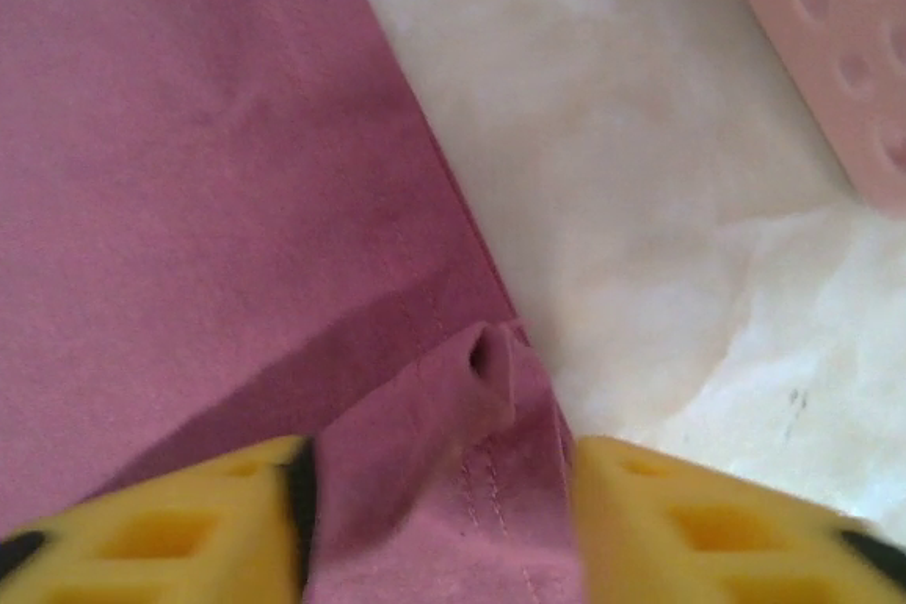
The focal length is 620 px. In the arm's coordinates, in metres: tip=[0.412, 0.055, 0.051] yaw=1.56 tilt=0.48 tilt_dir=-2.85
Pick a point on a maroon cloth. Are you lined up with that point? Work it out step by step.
Maroon cloth: at (209, 231)
Where the gripper would land: (468, 409)
Offset right in the picture ≈ -0.060 m
Offset up in the picture ≈ 0.036 m
Picture right, in the arm's axes = (cos(yaw), sin(yaw)) = (cos(1.56), sin(1.56)) = (0.011, 1.000)
Picture up, in the arm's axes = (-sin(yaw), cos(yaw)) = (-1.000, 0.011)
Move = offset right × picture right + offset up × picture up = -0.060 × (0.011, 1.000) + 0.036 × (-1.000, 0.011) = (-0.037, -0.060) m
Goal = tip + move = (0.412, 0.055) + (-0.037, -0.060) = (0.375, -0.005) m
Distance to move = √((-0.037)² + (-0.060)²) = 0.070 m
Lined up (within 0.02 m)? 0.070 ≥ 0.02, so no
